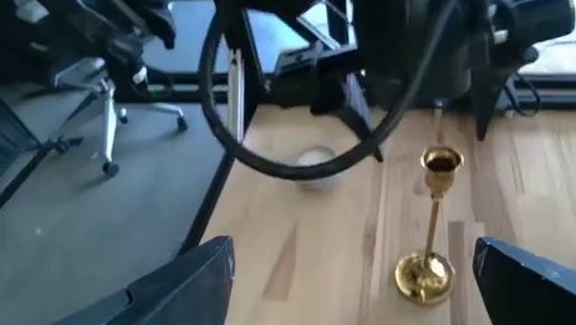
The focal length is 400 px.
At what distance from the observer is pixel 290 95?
26.6 cm

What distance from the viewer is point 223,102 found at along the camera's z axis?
746 millimetres

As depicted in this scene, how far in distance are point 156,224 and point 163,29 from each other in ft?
2.805

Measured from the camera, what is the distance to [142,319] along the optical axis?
0.209 feet

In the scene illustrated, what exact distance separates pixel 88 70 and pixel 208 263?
202.7 centimetres

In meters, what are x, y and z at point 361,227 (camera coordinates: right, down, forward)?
(0.096, 0.084, 0.513)

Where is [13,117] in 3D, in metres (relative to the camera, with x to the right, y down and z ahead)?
(-1.364, -0.220, 2.136)

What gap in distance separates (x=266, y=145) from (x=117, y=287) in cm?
113.8

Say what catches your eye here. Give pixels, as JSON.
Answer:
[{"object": "standing holder", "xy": [434, 227]}]

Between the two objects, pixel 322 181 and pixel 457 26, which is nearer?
pixel 457 26

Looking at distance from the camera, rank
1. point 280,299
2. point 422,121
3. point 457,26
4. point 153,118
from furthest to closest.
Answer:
point 153,118, point 422,121, point 280,299, point 457,26

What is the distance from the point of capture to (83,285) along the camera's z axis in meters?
1.538

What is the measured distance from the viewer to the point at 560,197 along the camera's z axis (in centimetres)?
48.5

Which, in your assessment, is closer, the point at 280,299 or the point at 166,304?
the point at 166,304

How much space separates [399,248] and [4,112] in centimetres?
224.1

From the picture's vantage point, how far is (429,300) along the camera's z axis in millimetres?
422

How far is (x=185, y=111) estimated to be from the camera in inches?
86.78

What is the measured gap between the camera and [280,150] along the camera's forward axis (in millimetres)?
640
